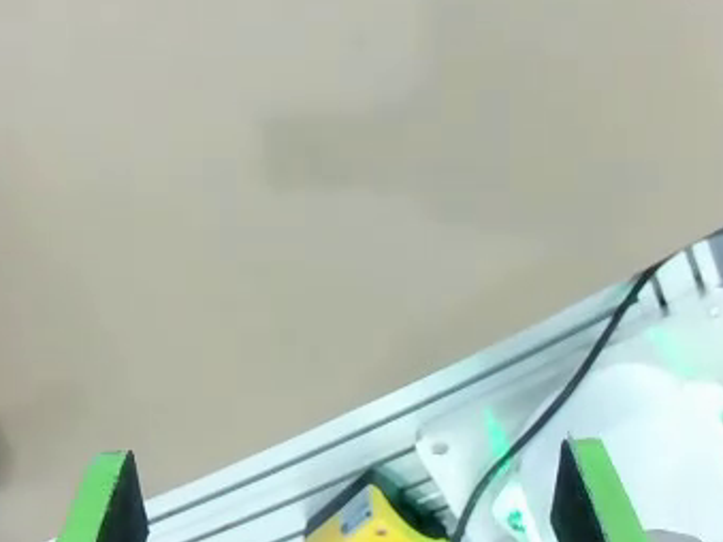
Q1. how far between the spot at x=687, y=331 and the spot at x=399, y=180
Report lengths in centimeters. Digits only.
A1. 28.6

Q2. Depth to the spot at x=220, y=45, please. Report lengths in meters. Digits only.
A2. 0.302

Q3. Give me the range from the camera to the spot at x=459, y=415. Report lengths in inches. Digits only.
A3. 20.6

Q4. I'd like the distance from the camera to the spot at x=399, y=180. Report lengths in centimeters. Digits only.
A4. 32.7

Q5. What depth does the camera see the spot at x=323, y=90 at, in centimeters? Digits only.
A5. 31.1

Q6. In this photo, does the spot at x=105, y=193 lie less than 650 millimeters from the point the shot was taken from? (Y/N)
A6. Y

